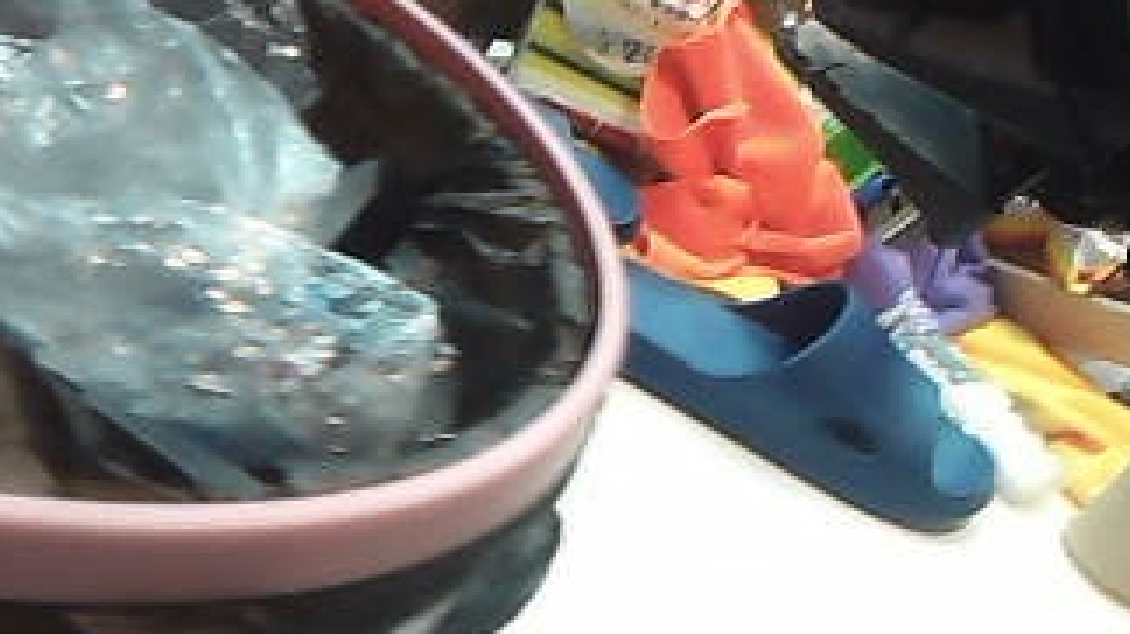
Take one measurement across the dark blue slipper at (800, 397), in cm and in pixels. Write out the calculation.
Physical size ~ 10.0 cm
Endpoints: (765, 457), (857, 300)
Size in pixels = sqrt((857 - 765)**2 + (457 - 300)**2) = 182 px
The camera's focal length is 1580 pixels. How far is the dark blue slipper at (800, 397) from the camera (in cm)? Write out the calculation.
Distance = focal length * physical size / size in pixels = 1580 * 10.0 / 182 = 86.8 cm
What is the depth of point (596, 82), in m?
1.005
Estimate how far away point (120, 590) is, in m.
0.214
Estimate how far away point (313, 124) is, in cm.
39.3
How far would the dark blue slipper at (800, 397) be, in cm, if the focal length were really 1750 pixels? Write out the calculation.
Distance = focal length * physical size / size in pixels = 1750 * 10.0 / 182 = 96.2 cm
